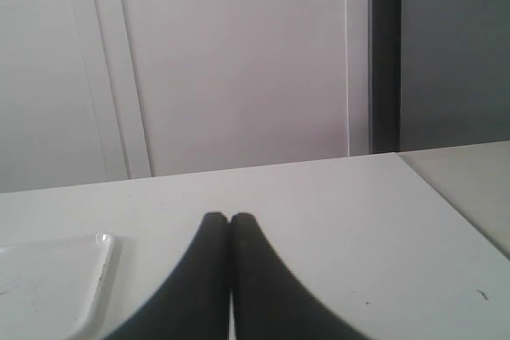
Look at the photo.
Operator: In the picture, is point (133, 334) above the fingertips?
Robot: No.
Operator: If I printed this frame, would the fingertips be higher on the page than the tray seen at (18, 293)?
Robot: Yes.
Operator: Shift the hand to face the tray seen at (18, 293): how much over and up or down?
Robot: The horizontal and vertical correction to target the tray seen at (18, 293) is 211 millimetres left and 252 millimetres down.
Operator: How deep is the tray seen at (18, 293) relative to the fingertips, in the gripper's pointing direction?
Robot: Looking down the gripper's axis, the fingertips are behind the tray seen at (18, 293) by 277 millimetres.
